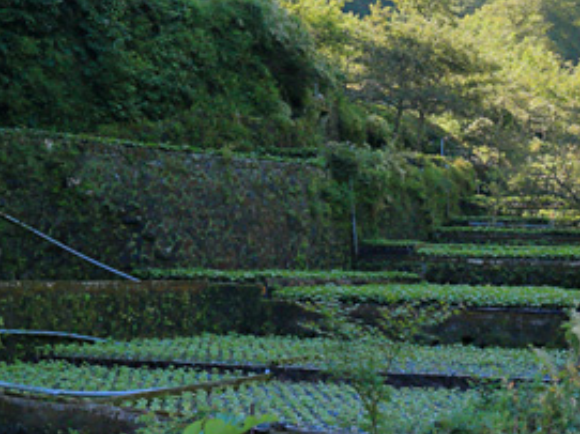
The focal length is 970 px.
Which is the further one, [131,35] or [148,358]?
[131,35]

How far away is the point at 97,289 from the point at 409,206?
1230 cm

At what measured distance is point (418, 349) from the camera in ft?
36.3

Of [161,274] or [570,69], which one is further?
[570,69]

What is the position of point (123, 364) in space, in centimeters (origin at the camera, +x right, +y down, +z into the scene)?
(-146, 131, 941)

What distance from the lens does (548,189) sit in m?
22.3

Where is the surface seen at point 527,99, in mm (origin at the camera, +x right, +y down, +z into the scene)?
(7003, -3447, 28019)

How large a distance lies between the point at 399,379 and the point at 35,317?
3548mm

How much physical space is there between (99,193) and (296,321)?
304 cm

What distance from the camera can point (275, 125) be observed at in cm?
2027

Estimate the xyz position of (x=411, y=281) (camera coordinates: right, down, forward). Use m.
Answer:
(1.92, 1.01, 15.33)

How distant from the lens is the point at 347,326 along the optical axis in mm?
6369

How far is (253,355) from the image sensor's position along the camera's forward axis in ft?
33.5

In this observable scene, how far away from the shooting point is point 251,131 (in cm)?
1980

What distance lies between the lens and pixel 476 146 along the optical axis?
2989 cm

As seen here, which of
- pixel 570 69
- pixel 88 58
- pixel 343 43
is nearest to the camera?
pixel 88 58

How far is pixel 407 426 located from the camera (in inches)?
251

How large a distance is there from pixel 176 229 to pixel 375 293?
11.0 ft

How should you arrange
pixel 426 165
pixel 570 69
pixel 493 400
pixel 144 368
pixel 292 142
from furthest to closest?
pixel 570 69 > pixel 426 165 > pixel 292 142 > pixel 144 368 > pixel 493 400

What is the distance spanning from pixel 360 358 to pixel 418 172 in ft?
56.6

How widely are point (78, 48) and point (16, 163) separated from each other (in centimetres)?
498

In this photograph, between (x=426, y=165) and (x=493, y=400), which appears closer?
(x=493, y=400)

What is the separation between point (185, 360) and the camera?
941cm
